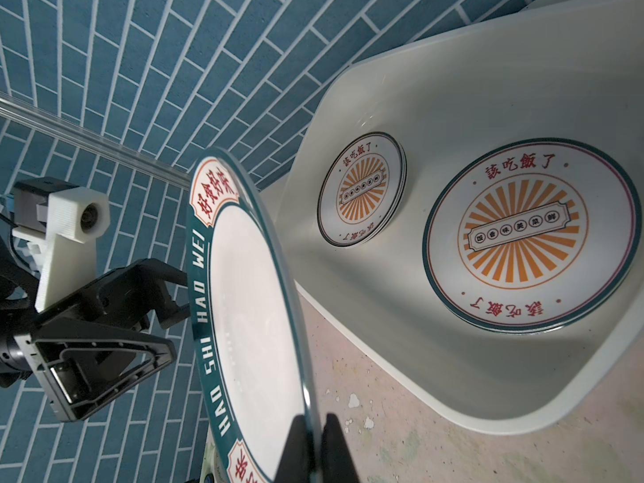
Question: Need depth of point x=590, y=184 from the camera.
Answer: 27.8cm.

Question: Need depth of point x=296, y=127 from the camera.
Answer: 64.6cm.

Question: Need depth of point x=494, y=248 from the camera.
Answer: 32.2cm.

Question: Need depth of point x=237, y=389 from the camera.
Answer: 16.9cm.

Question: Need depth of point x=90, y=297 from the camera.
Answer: 21.0cm.

